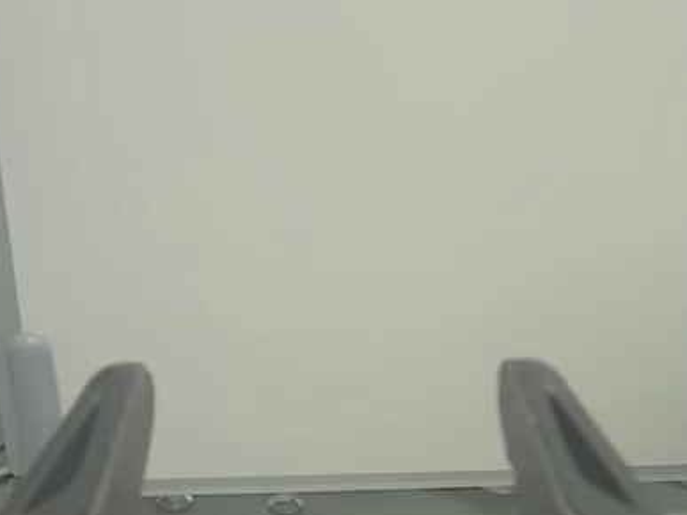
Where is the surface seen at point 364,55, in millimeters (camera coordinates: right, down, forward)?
(18, -158, 698)

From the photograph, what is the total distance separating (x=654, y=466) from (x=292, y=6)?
0.589 metres

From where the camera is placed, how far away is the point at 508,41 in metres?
0.706

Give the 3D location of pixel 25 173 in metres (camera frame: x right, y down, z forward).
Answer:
(-0.258, -0.068, 0.709)

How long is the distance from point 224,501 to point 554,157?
1.666 ft

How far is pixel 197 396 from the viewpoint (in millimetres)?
807

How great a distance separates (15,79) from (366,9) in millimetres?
277

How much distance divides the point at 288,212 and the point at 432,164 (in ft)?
0.420

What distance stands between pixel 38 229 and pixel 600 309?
1.674 feet

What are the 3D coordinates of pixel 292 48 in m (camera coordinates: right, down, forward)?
(-0.040, -0.162, 0.692)

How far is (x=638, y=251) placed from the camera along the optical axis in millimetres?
792

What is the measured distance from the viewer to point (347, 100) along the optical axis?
2.334 ft

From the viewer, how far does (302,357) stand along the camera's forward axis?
0.802 metres

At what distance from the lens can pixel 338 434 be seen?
83.8 centimetres

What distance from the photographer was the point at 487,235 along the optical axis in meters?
0.769

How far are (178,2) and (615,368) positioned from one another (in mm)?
522

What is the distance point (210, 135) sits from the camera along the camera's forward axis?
2.332 feet

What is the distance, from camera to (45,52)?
67.4 centimetres
